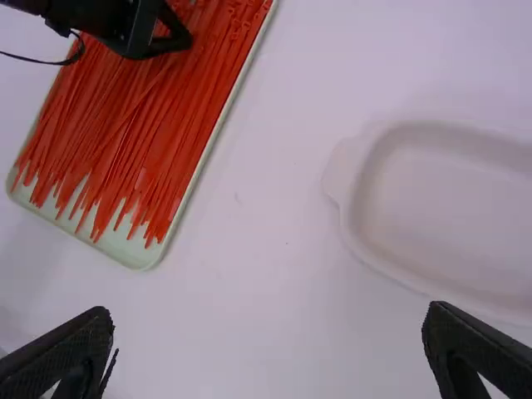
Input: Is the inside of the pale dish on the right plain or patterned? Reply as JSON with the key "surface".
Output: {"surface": "plain"}
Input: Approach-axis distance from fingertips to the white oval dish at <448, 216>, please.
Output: roughly 191mm
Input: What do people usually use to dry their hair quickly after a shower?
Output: A hair dryer
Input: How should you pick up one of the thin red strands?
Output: Pinch a single strand gently near its middle and lift it slowly so the others stay in place.
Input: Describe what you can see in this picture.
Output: A pale tray full of thin red strands and an empty whitish dish sit on a white surface, with a black device over the tray and two dark gripper fingers at the bottom edge.
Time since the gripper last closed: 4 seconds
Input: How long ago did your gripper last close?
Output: Your gripper last closed 4 seconds ago.
